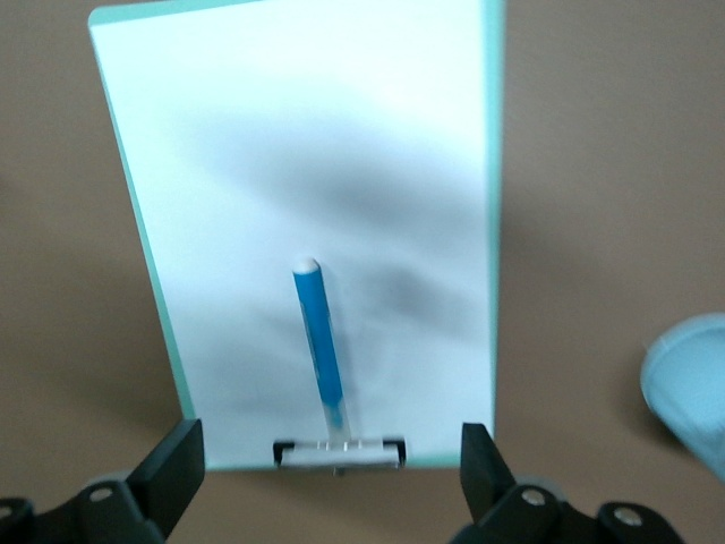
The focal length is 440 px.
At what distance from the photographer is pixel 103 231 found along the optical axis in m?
0.278

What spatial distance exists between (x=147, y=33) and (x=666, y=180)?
0.305 m

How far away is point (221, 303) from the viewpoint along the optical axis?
0.945 feet

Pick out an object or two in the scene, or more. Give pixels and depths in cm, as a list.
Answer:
- clipboard (340,171): 25.7 cm
- marker (320,340): 27.7 cm

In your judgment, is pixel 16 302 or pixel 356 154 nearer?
pixel 356 154

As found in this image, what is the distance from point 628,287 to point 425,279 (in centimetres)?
12.7

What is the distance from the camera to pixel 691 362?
0.829 feet

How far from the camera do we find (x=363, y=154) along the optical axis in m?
0.254

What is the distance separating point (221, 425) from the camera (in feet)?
1.043

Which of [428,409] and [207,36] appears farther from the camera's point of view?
[428,409]

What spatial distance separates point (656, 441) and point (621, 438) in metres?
0.025

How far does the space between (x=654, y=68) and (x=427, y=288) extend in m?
0.172

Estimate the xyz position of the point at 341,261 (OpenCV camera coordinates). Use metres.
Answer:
(-0.015, -0.008, 0.275)

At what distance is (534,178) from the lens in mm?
254

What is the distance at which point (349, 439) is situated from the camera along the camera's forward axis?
31.4 cm

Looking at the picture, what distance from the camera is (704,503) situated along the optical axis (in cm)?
31.9

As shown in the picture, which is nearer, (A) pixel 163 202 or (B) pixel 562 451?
(A) pixel 163 202

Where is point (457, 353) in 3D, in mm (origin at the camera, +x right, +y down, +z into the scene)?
(61, 52, 290)
